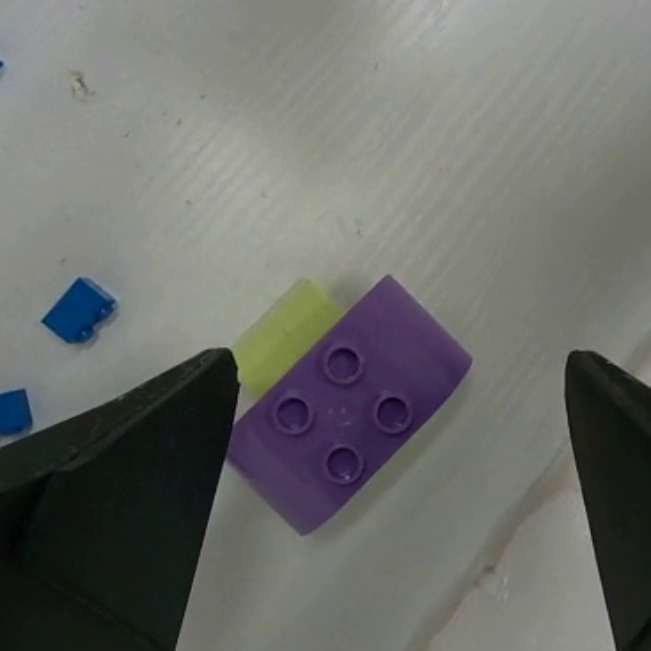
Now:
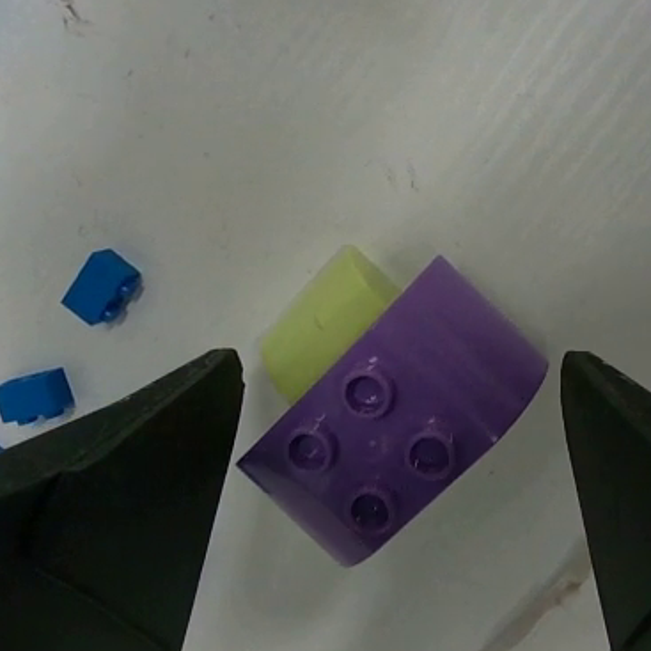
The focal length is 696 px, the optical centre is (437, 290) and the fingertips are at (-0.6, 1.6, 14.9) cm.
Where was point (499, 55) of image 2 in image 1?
[425, 140]
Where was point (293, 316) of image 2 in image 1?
[261, 331]
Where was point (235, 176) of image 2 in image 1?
[211, 220]
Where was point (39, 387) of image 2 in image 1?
[2, 405]
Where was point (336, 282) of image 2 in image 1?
[298, 302]
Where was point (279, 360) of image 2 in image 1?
[251, 362]
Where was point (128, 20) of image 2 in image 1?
[130, 94]
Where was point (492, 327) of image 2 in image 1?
[431, 325]
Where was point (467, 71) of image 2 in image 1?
[401, 150]
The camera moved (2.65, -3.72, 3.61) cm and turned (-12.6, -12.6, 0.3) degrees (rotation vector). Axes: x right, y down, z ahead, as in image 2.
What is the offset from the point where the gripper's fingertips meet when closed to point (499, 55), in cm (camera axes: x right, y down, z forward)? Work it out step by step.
In image 1: (425, 140)
Lens distortion: small
With the camera's turn undone = (425, 140) rotated by (12.6, 12.6, -0.3) degrees = (585, -37)
Parallax in y = -37 − 55 = -92 px
Pixels from centre = -37 − 290 = -327 px
Depth = (focal length × move down − pixels from centre × move ahead) ÷ parallax = (696 × (-3.72) − (-327) × 3.61) ÷ (-92) = (-2589.12 − (-1180.47)) ÷ (-92) = -1408.65 ÷ (-92) = 15.3 cm
Right of the camera = (x − centre x) × depth ÷ focal length = (499 − 437) × 15.3 ÷ 696 = 1.4 cm
Down from the camera = (y − centre y) × depth ÷ focal length = (55 − 290) × 15.3 ÷ 696 = -5.2 cm
From the fingertips = (right, down, depth) − fingertips = (1.4, -5.2, 15.3) − (-0.6, 1.6, 14.9) = (2.0, -6.8, 0.4) cm
Between the fingers? no
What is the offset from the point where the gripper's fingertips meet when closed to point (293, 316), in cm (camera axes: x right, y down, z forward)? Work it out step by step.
In image 1: (261, 331)
Lens distortion: small
With the camera's turn undone = (261, 331) rotated by (12.6, 12.6, -0.3) degrees = (417, 178)
Parallax in y = 178 − 316 = -138 px
Pixels from centre = 178 − 290 = -112 px
Depth = (focal length × move down − pixels from centre × move ahead) ÷ parallax = (696 × (-3.72) − (-112) × 3.61) ÷ (-138) = (-2589.12 − (-404.32)) ÷ (-138) = -2184.8 ÷ (-138) = 15.8 cm
Right of the camera = (x − centre x) × depth ÷ focal length = (293 − 437) × 15.8 ÷ 696 = -3.3 cm
Down from the camera = (y − centre y) × depth ÷ focal length = (316 − 290) × 15.8 ÷ 696 = 0.6 cm
From the fingertips = (right, down, depth) − fingertips = (-3.3, 0.6, 15.8) − (-0.6, 1.6, 14.9) = (-2.7, -1.0, 0.9) cm
Between the fingers? maybe
